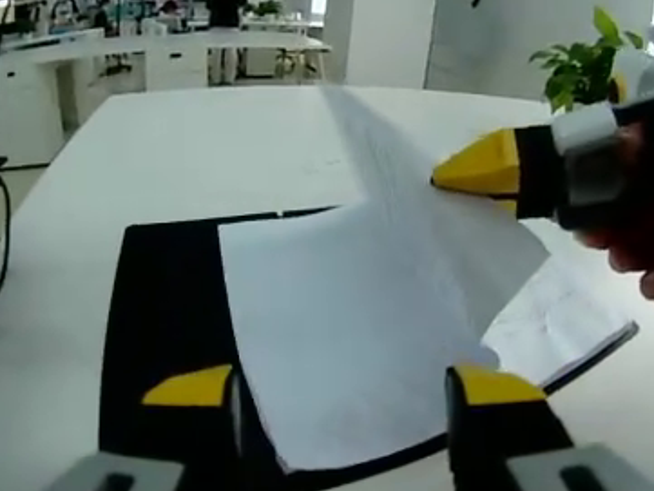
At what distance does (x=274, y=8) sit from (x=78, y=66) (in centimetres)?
336.1

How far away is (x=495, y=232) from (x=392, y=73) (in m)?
3.007

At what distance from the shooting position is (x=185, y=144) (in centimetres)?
62.2

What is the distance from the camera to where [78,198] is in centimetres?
44.5

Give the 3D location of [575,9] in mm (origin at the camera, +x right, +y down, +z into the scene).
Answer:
(1805, -1646, 1925)

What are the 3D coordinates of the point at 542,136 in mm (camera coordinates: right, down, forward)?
(101, -49, 153)

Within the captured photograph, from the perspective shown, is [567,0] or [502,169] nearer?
[502,169]

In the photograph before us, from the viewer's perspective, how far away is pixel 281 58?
183.65 inches

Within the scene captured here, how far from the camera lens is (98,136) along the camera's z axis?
2.085ft

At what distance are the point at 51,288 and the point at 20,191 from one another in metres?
2.181

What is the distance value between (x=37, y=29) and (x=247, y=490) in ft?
20.458

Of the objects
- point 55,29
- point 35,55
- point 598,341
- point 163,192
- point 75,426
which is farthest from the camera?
point 55,29

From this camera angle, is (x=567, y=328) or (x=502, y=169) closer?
(x=502, y=169)

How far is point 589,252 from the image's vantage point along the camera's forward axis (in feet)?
1.394

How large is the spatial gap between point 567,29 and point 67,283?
3086mm

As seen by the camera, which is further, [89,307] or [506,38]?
[506,38]

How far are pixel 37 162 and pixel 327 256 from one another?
2.584 metres

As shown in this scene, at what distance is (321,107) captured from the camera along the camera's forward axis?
0.881 meters

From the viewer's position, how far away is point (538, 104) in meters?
1.319

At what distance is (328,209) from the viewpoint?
47.3 centimetres

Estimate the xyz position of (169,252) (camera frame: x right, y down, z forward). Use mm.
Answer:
(-164, 11, 375)

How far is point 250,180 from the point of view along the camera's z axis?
0.525 metres

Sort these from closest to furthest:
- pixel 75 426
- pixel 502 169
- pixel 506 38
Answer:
pixel 502 169 → pixel 75 426 → pixel 506 38
